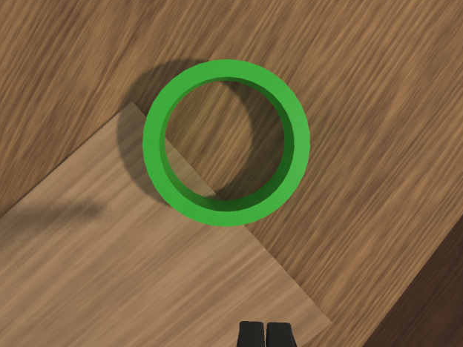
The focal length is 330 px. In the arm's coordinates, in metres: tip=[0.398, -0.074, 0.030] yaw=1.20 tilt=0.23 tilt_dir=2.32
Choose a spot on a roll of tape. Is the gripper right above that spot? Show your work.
Roll of tape: at (250, 202)
Spot straight below the gripper: (236, 222)
Gap right in the picture ~ 0.007 m
Gap up in the picture ~ 0.018 m
Picture right, in the arm's axes = (cos(yaw), sin(yaw)) = (cos(1.20), sin(1.20)) = (0.362, 0.932)
Picture up, in the arm's axes = (-sin(yaw), cos(yaw)) = (-0.932, 0.362)
Move = gap right * picture right + gap up * picture up = 0.007 * (0.362, 0.932) + 0.018 * (-0.932, 0.362) = (-0.014, 0.013) m
Target = tip + move = (0.398, -0.074) + (-0.014, 0.013) = (0.384, -0.061) m
Distance to move = sqrt((-0.014)**2 + 0.013**2) = 0.019 m
Lined up (within 0.02 m)? 0.019 < 0.02, so yes
